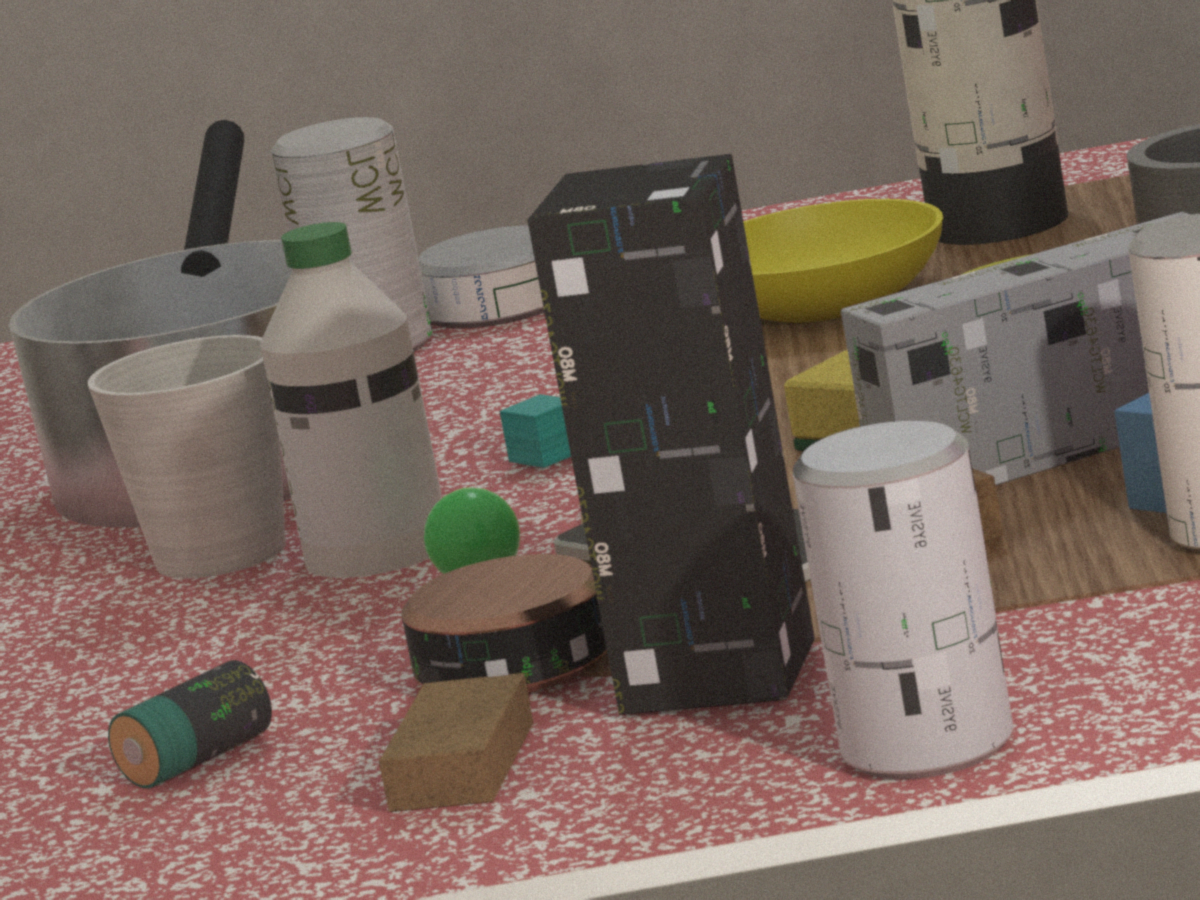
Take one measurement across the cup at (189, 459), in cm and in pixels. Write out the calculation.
Physical size: about 7.4 cm
Edges: (121, 471), (279, 444)
Apparent size = sqrt((279 - 121)^2 + (471 - 444)^2) = 160 px
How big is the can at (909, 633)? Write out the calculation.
Physical size: about 13.4 cm
Edges: (874, 424), (933, 776)
Apparent size = sqrt((933 - 874)^2 + (776 - 424)^2) = 357 px
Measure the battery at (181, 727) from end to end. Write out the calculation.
Physical size: about 6.8 cm
Edges: (114, 760), (265, 688)
Apparent size = sqrt((265 - 114)^2 + (760 - 688)^2) = 167 px
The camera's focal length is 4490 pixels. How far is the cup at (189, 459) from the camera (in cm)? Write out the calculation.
Distance from the camera = focal length * physical size / apparent size = 4490 * 7.4 / 160 = 207.7 cm
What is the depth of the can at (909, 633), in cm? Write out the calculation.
Distance from the camera = focal length * physical size / apparent size = 4490 * 13.4 / 357 = 168.5 cm
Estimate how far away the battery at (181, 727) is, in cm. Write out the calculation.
Distance from the camera = focal length * physical size / apparent size = 4490 * 6.8 / 167 = 182.8 cm
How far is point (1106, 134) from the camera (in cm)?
485.4
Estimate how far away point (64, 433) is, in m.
2.18
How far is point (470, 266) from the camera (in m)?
2.42
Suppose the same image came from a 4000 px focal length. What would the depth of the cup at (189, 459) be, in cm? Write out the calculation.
Distance from the camera = focal length * physical size / apparent size = 4000 * 7.4 / 160 = 185.0 cm
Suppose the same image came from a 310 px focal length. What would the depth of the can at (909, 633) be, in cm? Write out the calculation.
Distance from the camera = focal length * physical size / apparent size = 310 * 13.4 / 357 = 11.6 cm
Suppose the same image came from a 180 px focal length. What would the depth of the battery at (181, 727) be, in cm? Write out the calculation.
Distance from the camera = focal length * physical size / apparent size = 180 * 6.8 / 167 = 7.3 cm
